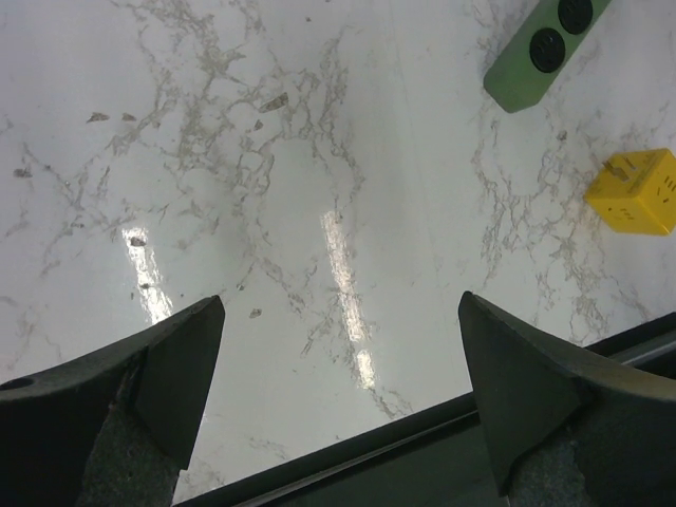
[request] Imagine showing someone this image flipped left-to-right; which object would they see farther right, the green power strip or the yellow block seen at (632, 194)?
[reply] the green power strip
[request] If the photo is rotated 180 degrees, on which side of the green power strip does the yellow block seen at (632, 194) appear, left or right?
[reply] left
